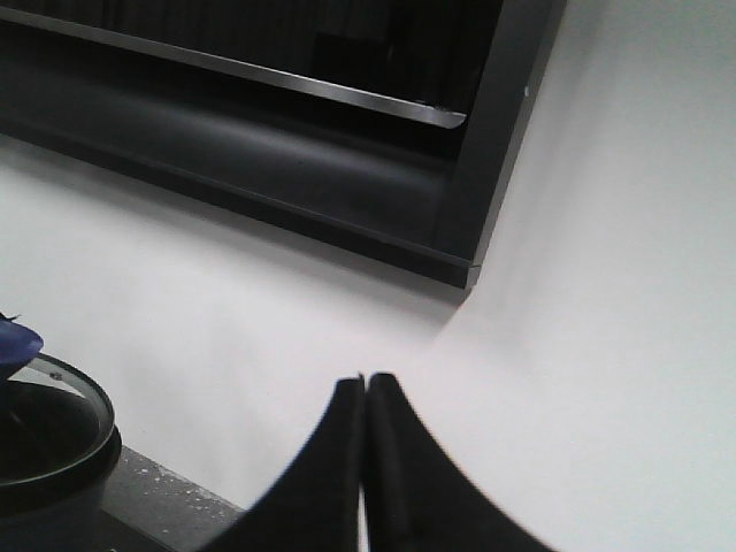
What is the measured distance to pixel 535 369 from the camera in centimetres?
49.4

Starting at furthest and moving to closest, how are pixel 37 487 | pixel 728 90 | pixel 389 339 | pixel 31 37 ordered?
pixel 31 37 → pixel 389 339 → pixel 728 90 → pixel 37 487

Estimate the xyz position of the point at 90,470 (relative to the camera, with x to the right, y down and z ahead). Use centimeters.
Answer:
(-17.0, 12.9, 35.4)

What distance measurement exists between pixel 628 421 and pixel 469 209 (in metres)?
0.223

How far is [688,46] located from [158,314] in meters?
0.557

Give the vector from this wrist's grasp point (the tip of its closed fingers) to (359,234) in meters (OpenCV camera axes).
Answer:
(-0.007, -0.055, 0.346)

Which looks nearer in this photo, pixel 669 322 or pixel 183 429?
pixel 669 322

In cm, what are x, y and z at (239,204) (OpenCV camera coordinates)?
(-11.2, -5.3, 51.0)

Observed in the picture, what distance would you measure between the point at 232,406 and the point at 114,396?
0.156 meters

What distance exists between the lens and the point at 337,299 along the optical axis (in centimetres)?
55.2

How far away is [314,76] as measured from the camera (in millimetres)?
499

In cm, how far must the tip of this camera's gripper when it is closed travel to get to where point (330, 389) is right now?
45.3

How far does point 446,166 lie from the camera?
0.448m

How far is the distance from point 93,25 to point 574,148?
19.23 inches

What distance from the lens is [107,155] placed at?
1.880ft

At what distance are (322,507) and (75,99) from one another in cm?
62.8

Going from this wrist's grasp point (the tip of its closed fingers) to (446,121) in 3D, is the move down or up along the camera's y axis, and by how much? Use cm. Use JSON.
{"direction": "up", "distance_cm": 13.8}

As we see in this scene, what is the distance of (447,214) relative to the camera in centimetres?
44.5

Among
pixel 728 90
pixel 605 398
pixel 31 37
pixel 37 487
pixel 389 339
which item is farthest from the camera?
pixel 31 37

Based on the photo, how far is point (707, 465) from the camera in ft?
1.499

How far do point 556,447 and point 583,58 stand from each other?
0.326m

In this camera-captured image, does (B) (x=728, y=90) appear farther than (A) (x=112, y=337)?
No

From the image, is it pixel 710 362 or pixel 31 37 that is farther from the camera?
pixel 31 37

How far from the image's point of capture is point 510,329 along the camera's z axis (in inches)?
19.63

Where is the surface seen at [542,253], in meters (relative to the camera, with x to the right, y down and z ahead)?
(0.152, -0.008, 0.484)

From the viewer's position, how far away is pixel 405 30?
0.461m

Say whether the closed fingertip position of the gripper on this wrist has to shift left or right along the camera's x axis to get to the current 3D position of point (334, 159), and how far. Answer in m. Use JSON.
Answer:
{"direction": "left", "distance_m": 0.029}
